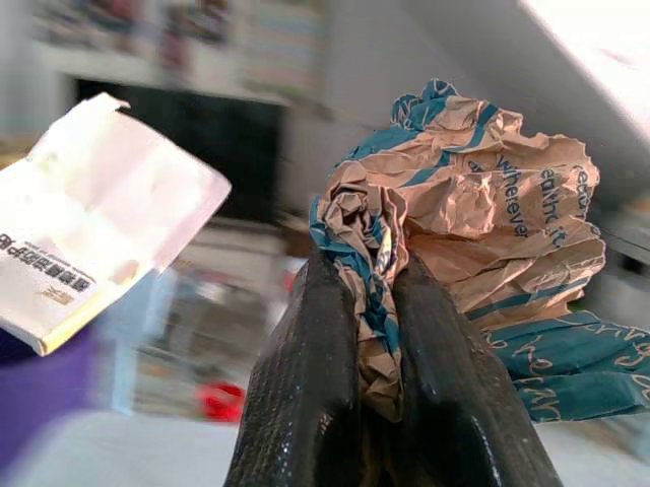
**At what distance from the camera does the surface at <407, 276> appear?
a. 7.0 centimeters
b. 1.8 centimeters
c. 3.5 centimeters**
a. 7.0 centimeters

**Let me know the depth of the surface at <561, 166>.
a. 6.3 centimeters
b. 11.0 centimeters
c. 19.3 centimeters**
b. 11.0 centimeters

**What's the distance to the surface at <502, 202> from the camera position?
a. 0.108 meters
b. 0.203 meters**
a. 0.108 meters

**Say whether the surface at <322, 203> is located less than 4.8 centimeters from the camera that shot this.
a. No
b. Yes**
a. No

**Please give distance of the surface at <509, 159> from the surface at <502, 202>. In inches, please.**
0.6 inches.

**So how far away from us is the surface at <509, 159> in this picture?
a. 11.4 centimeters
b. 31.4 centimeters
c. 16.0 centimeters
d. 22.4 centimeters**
a. 11.4 centimeters

